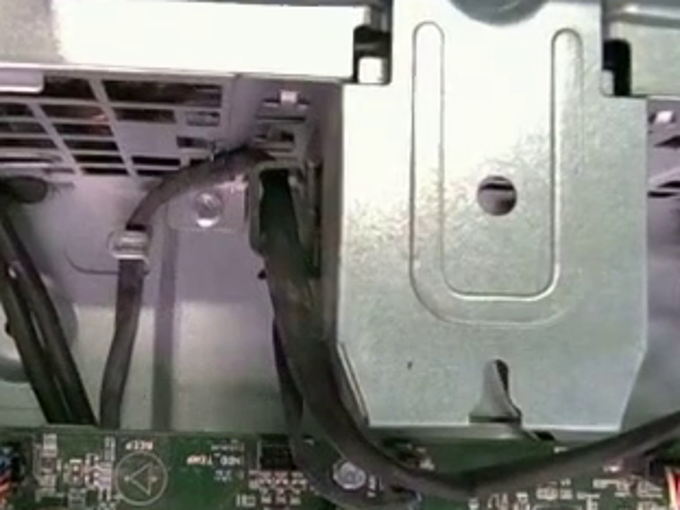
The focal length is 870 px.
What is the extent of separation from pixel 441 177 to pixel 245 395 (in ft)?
0.346

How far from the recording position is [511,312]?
135 mm

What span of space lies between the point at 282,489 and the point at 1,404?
76 millimetres

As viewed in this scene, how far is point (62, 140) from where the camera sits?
179 millimetres

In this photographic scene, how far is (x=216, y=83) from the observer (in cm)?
13.9

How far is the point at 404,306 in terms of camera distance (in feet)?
0.435

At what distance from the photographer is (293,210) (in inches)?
5.98

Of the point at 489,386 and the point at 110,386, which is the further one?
the point at 110,386

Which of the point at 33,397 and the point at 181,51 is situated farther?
the point at 33,397

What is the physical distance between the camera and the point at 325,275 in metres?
0.140

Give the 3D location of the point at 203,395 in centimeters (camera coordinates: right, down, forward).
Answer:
(-3.5, 3.6, 22.0)

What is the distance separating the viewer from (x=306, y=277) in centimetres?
14.4

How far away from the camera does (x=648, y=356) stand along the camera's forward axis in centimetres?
23.8

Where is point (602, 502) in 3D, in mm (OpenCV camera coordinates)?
(65, 61, 219)

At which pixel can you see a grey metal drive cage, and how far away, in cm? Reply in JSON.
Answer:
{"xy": [489, 199], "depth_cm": 13.8}

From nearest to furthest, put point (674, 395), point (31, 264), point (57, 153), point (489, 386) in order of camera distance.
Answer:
1. point (489, 386)
2. point (57, 153)
3. point (31, 264)
4. point (674, 395)

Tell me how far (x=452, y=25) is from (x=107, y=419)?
12.8 cm

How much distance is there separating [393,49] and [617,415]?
0.217ft
